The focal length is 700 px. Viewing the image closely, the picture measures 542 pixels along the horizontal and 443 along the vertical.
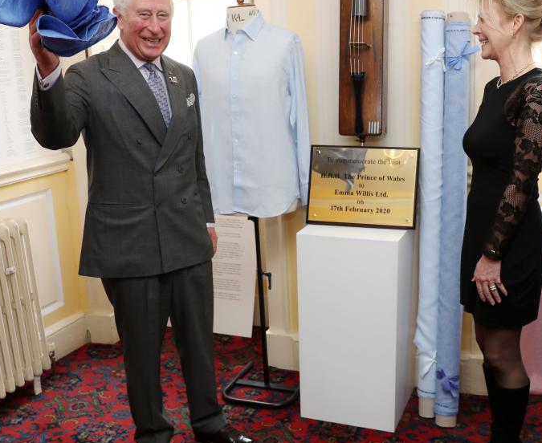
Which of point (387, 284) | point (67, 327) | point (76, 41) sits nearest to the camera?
point (76, 41)

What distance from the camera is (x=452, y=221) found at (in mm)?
2751

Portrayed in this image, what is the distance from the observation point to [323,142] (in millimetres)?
3083

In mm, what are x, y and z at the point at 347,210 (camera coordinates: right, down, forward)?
(305, -44, 2819)

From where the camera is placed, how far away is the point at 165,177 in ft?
7.63

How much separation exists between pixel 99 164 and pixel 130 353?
2.20 feet

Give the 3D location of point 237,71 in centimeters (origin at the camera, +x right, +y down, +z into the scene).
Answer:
(-14, -60, 280)

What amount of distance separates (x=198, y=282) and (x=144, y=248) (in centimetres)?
28

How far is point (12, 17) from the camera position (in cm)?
143

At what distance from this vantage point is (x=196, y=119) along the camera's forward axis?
2473mm

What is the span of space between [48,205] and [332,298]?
5.41 feet

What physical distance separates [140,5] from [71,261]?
74.7 inches

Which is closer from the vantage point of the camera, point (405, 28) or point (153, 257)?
point (153, 257)

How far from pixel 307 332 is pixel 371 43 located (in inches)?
45.6

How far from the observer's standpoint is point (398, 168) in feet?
9.08

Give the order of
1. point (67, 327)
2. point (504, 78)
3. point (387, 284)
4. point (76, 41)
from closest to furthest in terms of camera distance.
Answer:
point (76, 41), point (504, 78), point (387, 284), point (67, 327)

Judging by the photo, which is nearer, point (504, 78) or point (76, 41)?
point (76, 41)

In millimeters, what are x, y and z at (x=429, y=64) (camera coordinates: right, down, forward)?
(600, -596, 2666)

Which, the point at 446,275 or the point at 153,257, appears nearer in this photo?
the point at 153,257

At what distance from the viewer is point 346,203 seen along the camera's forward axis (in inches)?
111

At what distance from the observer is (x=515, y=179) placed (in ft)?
6.72

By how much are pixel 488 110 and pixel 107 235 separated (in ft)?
4.19

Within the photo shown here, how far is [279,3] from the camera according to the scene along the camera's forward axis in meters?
3.02
